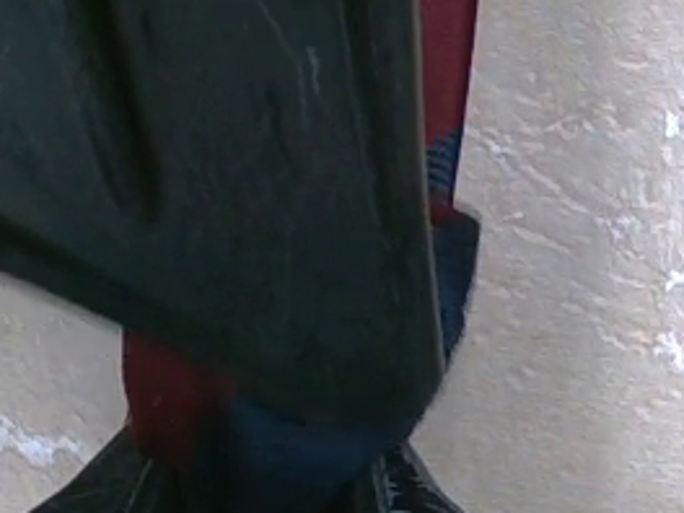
In this image, the depth of the point at 649,485 is roughly 16.0 cm.
Ranking the point at 143,115 and the point at 623,216 by depth, the farther comes out as the point at 623,216.
The image puts the point at 452,408 at a depth of 16.0 cm.
distance from the point at 649,485 to the point at 566,268 is roughly 3.3 cm
The point at 566,268 lies at roughly 16.1 cm from the camera.
Seen from the camera, the point at 208,470 lies at a depth of 13.0 cm.
